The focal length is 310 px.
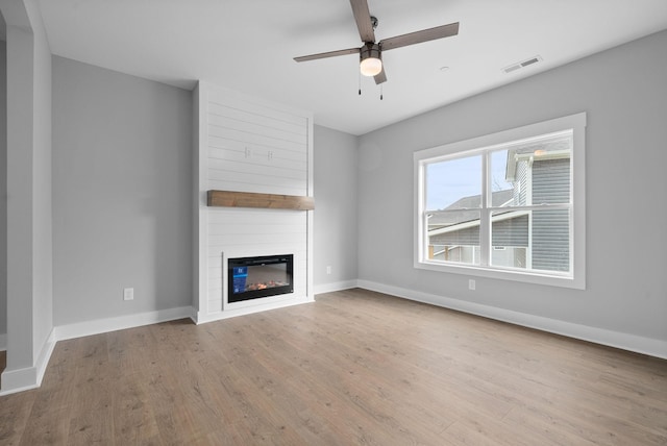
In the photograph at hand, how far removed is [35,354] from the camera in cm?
226

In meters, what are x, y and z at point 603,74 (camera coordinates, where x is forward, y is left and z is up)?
(2.96, -2.62, 1.44)

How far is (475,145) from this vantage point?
397 cm

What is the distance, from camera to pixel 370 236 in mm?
5473

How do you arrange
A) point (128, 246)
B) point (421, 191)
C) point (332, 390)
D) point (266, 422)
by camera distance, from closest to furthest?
point (266, 422)
point (332, 390)
point (128, 246)
point (421, 191)

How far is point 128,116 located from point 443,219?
4241mm

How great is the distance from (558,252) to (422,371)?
6.99 ft

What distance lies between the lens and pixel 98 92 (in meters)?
3.30

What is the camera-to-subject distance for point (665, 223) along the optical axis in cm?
264

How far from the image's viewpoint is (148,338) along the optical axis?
3143 millimetres

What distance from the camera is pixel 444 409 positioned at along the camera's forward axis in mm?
1945

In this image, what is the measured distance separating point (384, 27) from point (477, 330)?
10.4 feet

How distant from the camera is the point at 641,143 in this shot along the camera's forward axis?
9.07ft

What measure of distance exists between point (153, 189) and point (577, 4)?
14.4 feet

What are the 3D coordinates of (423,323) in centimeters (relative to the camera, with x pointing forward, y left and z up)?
(361, -106, -118)

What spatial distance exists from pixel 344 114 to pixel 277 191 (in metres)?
1.59

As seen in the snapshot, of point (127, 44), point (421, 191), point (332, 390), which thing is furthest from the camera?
point (421, 191)

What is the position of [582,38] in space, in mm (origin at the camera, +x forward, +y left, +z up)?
(2750, -2232, 1661)

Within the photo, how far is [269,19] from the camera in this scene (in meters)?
2.54

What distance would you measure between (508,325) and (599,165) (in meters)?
1.92

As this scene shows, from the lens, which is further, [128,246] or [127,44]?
[128,246]

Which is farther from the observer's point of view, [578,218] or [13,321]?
[578,218]

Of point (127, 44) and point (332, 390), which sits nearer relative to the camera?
point (332, 390)
